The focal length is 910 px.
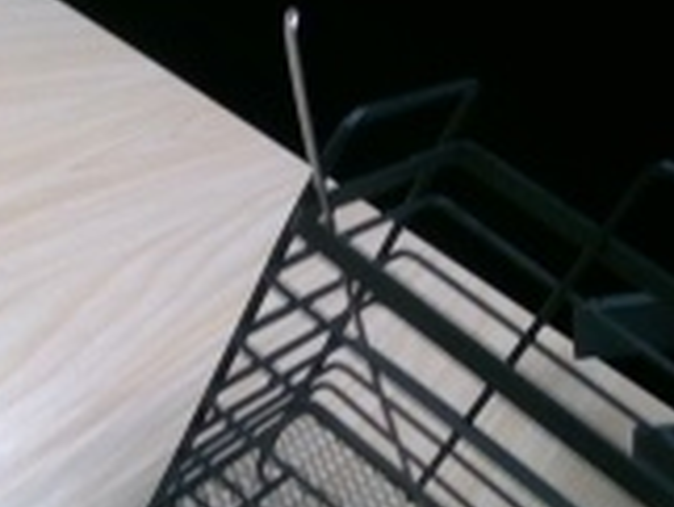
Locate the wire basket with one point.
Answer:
(429, 479)

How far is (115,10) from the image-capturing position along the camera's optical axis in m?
1.60

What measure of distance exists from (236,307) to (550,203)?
165 millimetres

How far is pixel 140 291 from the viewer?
0.35 meters

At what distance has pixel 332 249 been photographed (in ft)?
0.56

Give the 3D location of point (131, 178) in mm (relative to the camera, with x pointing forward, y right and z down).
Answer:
(413, -95, -35)

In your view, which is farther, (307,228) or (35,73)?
(35,73)

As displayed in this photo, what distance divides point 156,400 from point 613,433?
0.20 m

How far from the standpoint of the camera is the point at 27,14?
20.10 inches

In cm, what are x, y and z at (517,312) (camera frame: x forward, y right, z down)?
(45.4, 8.5, 2.9)

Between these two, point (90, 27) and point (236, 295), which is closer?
point (236, 295)

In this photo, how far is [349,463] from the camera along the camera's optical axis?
31.9 centimetres

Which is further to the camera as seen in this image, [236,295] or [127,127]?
[127,127]

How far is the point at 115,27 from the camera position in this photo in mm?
1617

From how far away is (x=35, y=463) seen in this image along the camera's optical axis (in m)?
0.26

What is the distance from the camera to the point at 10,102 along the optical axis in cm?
42.3

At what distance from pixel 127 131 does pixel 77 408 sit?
0.640 ft

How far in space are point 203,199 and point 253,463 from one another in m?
0.16
